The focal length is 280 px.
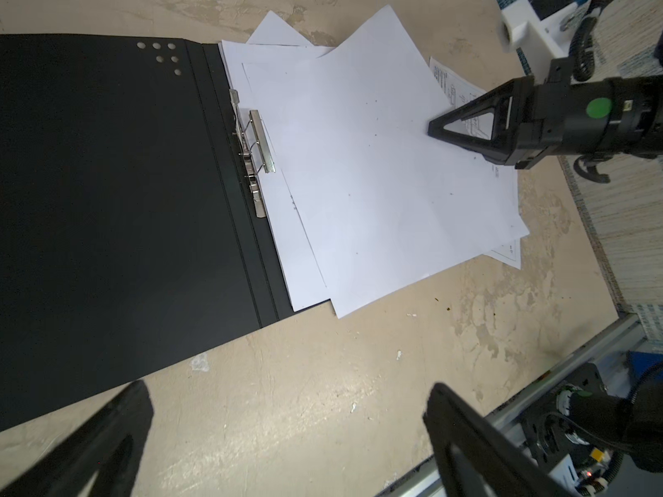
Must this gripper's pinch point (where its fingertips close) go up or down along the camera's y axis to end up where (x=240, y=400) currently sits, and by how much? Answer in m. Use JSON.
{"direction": "down", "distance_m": 0.083}

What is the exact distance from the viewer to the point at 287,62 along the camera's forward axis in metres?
0.340

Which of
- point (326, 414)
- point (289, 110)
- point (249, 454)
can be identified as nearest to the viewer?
point (249, 454)

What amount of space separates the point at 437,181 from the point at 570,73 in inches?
7.25

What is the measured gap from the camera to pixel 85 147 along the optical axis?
22.0 centimetres

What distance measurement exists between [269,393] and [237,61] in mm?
339

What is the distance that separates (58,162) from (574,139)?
44.7 centimetres

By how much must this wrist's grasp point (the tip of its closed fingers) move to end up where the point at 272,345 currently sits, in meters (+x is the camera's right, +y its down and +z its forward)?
(-0.048, 0.042, 0.181)

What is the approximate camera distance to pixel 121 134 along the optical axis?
23.5 cm

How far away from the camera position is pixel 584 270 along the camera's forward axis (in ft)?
1.894

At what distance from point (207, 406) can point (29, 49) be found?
341 mm

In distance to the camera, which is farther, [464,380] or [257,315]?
[464,380]

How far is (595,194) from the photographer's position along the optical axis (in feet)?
2.041

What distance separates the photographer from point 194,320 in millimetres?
240

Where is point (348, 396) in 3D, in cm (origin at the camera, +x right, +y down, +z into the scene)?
(1.6, 14.8, 30.6)

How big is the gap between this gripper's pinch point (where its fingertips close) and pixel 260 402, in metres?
0.197

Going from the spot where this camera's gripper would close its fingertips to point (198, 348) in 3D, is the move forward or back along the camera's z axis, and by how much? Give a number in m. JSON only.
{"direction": "forward", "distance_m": 0.143}

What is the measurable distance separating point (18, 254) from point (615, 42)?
0.909m

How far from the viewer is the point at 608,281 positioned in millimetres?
635

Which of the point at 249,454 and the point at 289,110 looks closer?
the point at 249,454

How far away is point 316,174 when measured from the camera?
331mm

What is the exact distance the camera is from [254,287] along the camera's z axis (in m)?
0.273

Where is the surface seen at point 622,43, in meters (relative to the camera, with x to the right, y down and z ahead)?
(0.509, -0.341, 0.557)

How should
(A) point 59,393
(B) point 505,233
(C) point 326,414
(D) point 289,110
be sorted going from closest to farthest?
(A) point 59,393 → (C) point 326,414 → (D) point 289,110 → (B) point 505,233

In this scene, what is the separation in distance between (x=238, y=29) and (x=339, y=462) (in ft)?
1.541

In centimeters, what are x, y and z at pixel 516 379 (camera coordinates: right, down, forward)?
(25.8, 17.3, 43.4)

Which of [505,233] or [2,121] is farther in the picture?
[505,233]
